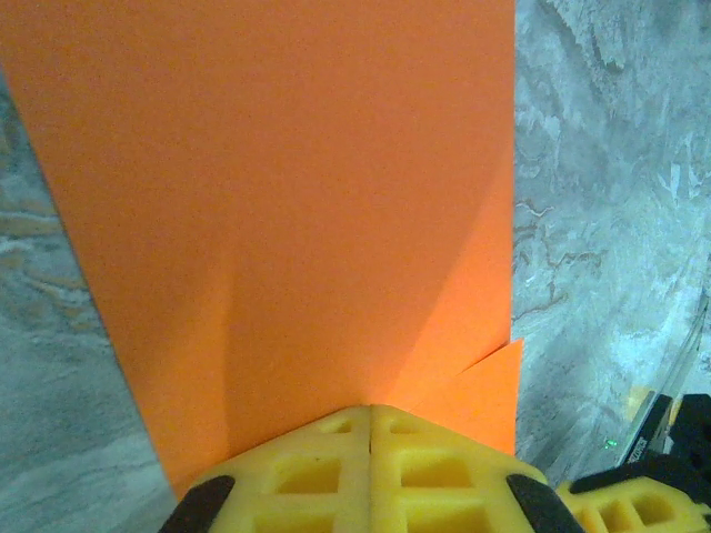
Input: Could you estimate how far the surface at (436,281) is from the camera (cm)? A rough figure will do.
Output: approximately 10 cm
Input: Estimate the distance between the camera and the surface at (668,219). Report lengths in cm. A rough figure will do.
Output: approximately 28 cm
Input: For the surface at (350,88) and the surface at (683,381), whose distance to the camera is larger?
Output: the surface at (683,381)
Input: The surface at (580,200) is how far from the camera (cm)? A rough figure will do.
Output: approximately 16 cm
